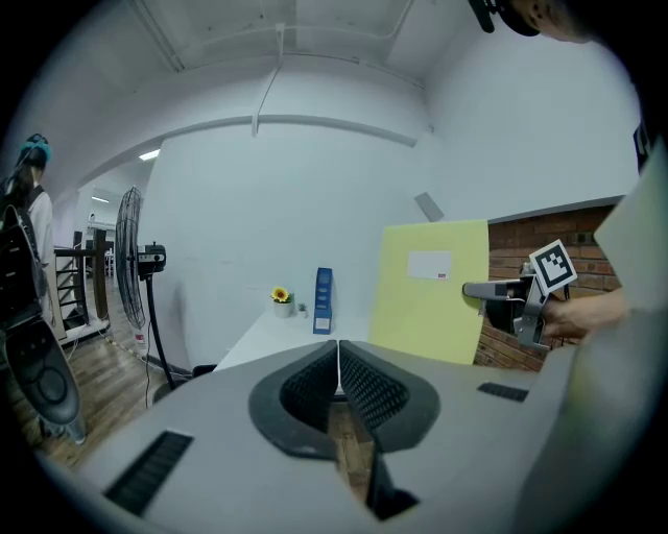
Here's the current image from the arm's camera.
Between the folder at pixel (428,294) and the point at (249,276), the more distant from the lens is the point at (249,276).
In the real scene, the file holder at pixel (324,300) and the folder at pixel (428,294) are separated by 0.713 meters, point to point.
Measured from the camera, the file holder at pixel (324,300) is 0.920 meters away.
The camera's distance to the point at (301,283) comes out to 0.944 meters.
In the real scene, the point at (249,276) and the point at (364,260) are separated by 0.726 meters, point to point.
